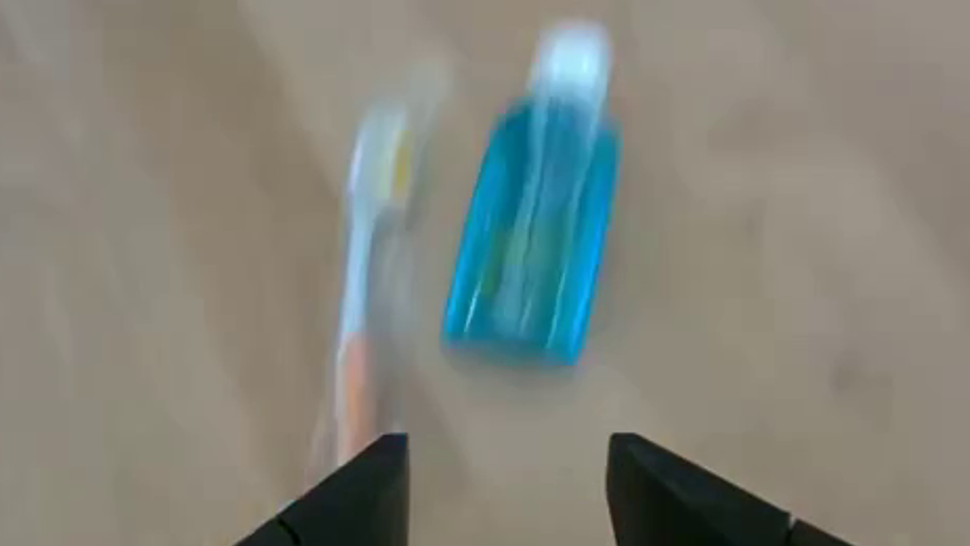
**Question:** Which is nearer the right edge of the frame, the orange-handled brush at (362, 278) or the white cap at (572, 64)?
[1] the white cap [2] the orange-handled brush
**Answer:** [1]

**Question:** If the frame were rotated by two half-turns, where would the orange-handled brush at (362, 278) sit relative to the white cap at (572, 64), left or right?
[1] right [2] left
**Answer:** [2]

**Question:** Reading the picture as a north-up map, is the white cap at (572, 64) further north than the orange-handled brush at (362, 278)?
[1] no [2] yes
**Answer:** [2]

